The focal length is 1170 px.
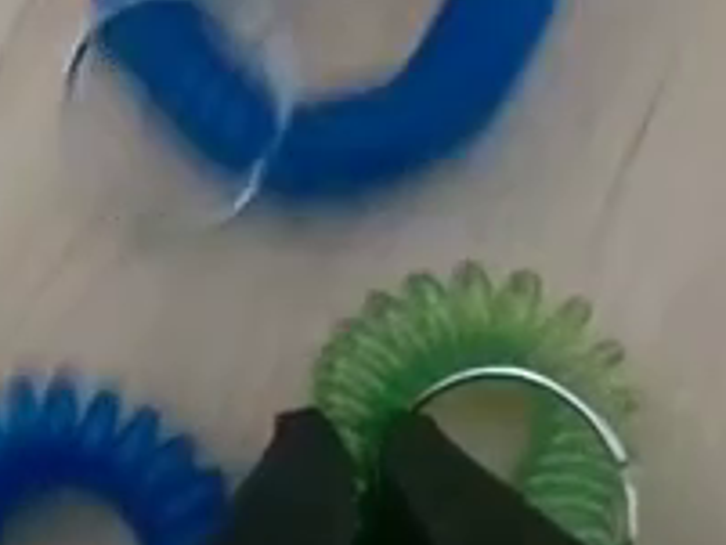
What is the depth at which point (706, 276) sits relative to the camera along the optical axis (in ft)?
0.38

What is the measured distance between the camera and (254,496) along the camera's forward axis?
85 mm

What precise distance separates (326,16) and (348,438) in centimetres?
4.6

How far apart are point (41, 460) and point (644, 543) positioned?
0.06m

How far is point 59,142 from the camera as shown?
0.12m

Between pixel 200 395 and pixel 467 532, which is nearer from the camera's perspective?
pixel 467 532

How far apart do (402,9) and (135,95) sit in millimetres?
29

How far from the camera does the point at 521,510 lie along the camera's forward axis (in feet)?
0.28

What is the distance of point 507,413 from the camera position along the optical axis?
0.11 metres

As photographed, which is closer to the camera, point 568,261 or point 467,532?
point 467,532

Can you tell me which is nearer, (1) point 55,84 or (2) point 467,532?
(2) point 467,532

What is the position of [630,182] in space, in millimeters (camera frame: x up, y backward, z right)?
(9, -119, 26)

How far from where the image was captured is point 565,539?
80 millimetres

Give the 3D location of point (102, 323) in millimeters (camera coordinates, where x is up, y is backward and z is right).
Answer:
(-5, -116, -26)

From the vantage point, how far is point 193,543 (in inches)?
4.07

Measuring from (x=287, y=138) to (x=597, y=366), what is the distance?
0.04 metres

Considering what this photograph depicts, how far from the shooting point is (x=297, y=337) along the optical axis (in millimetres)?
115

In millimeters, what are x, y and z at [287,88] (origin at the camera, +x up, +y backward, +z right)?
(18, -118, -8)

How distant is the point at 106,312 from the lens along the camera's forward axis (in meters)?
0.12
